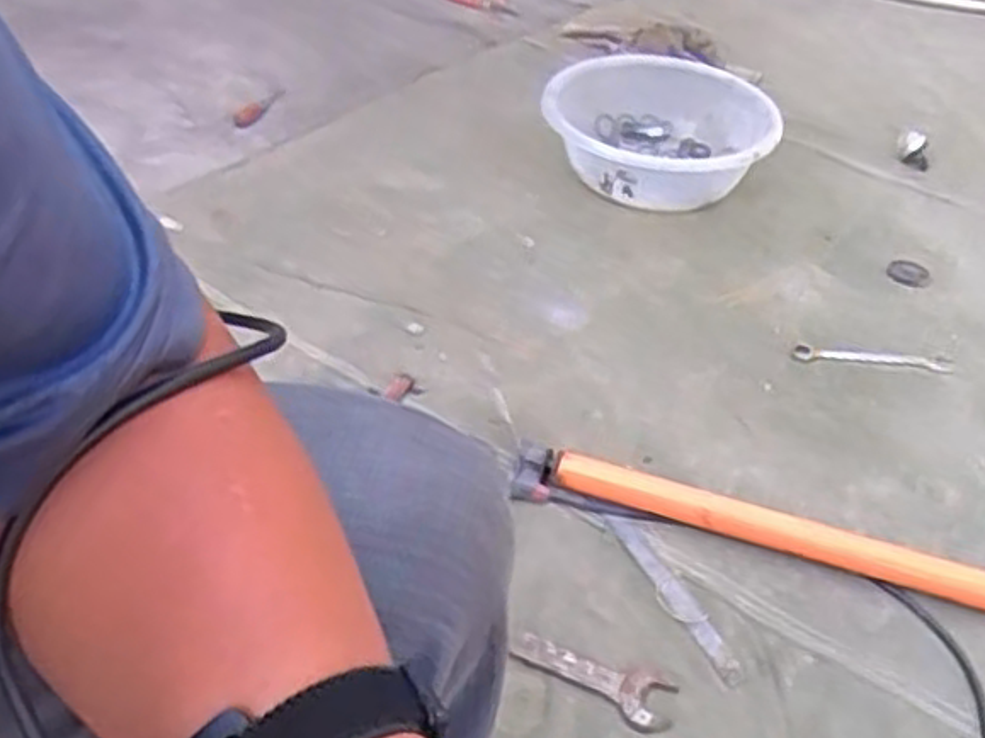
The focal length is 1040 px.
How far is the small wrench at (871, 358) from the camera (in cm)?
124.6
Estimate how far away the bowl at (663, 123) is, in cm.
157.3
